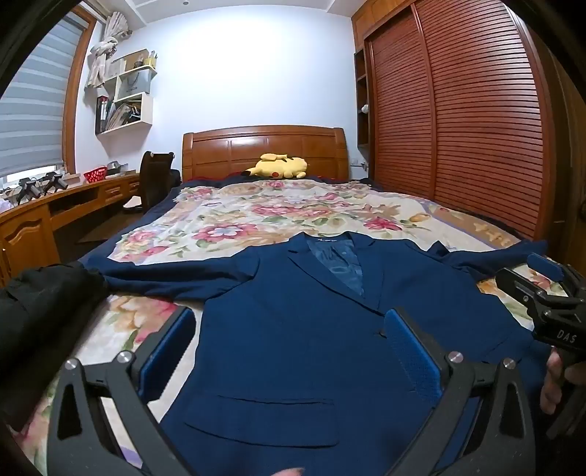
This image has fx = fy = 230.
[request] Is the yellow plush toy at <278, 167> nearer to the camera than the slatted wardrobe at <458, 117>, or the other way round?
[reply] The slatted wardrobe.
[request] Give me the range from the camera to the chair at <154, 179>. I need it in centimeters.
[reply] 117.1 centimeters.
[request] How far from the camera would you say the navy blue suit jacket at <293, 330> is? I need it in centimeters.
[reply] 27.8 centimeters.
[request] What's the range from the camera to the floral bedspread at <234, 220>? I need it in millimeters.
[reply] 841 millimeters.
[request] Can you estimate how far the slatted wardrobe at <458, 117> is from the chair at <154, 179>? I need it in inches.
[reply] 68.3 inches.
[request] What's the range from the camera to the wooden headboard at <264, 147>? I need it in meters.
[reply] 1.808 meters.
